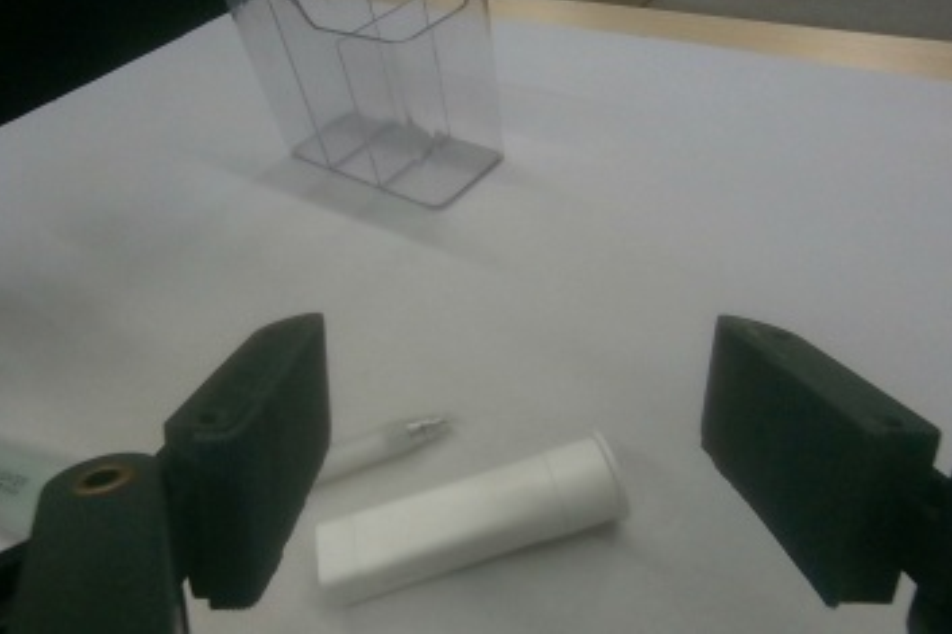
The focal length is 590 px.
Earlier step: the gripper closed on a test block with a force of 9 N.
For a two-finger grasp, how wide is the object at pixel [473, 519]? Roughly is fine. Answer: 1in
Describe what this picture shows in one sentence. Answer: A gripper's two dark jaws are open over a white surface holding a white cylindrical object, a pen and a clear divided container.
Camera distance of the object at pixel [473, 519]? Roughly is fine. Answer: 6in
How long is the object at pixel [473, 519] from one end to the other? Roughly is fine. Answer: 3in
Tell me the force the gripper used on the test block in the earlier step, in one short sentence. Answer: The gripper used a force of 9 N.
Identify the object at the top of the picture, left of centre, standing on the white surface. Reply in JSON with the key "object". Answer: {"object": "clear plastic container with dividers"}
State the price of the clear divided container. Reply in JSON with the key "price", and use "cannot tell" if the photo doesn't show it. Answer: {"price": "cannot tell"}
